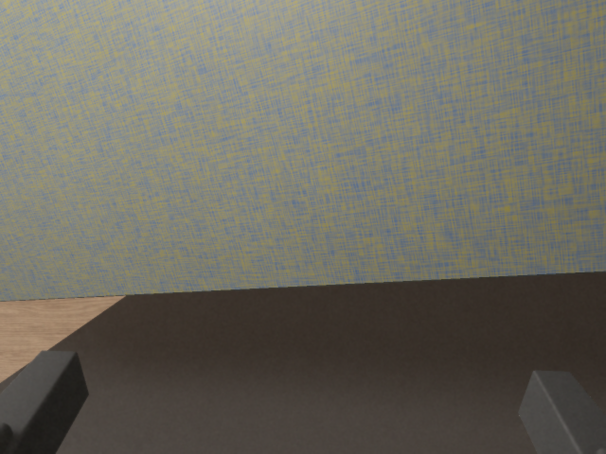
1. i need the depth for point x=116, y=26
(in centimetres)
34.7 centimetres
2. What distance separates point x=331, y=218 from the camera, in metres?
0.337 metres
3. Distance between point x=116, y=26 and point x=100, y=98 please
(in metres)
0.062 metres
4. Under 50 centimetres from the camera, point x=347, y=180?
yes
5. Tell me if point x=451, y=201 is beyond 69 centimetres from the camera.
no
